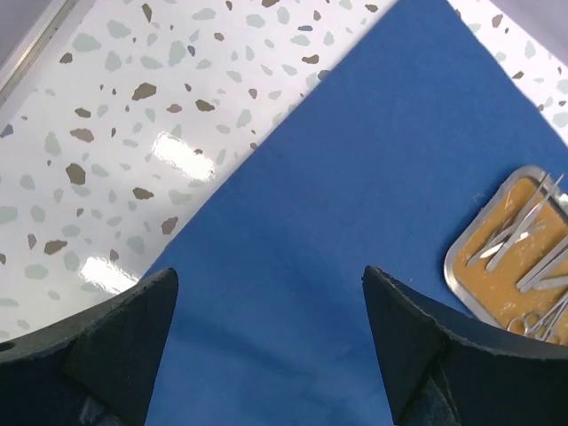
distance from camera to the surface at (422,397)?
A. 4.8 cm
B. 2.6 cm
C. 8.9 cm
C. 8.9 cm
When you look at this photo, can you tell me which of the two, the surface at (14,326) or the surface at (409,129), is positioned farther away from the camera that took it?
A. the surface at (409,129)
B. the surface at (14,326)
A. the surface at (409,129)
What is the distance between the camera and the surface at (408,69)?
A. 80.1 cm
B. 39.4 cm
B. 39.4 cm
